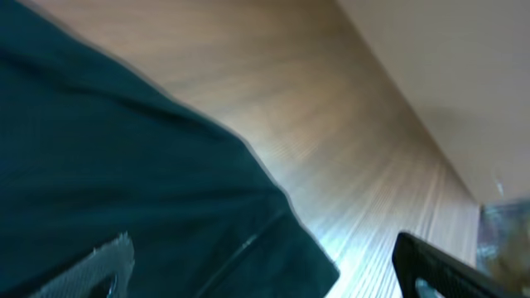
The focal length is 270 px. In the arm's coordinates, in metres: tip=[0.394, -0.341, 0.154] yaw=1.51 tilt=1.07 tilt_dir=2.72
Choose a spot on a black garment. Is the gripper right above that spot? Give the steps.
Black garment: at (120, 165)
Going straight down, the gripper lands at: (154, 273)
Offset right in the picture ≈ -0.045 m
Offset up in the picture ≈ 0.082 m
Picture right, in the arm's axes = (cos(yaw), sin(yaw)) = (cos(1.51), sin(1.51)) = (0.061, 0.998)
Picture up, in the arm's axes = (-sin(yaw), cos(yaw)) = (-0.998, 0.061)
Move = offset right × picture right + offset up × picture up = -0.045 × (0.061, 0.998) + 0.082 × (-0.998, 0.061) = (-0.085, -0.040) m
Target = tip + move = (0.394, -0.341) + (-0.085, -0.040) = (0.309, -0.381) m
Length of the move = √((-0.085)² + (-0.040)²) = 0.094 m
Lined up (within 0.02 m)? 0.094 ≥ 0.02, so no
